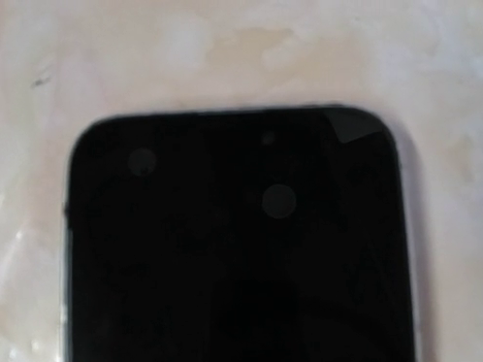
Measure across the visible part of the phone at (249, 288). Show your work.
Real span ≈ 6.9 cm
Edge pixels: (66, 294), (409, 284)
Span in the image = √((409 - 66)² + (294 - 284)²) = 343 px
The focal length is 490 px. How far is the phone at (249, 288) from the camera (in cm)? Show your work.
Depth = focal length × real span / span in the image = 490 × 6.9 / 343 = 9.9 cm
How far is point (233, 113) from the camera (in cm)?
10.2
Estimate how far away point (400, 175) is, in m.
0.100
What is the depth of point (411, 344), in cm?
9.4
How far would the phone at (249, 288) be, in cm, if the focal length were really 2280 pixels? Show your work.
Depth = focal length × real span / span in the image = 2280 × 6.9 / 343 = 45.9 cm
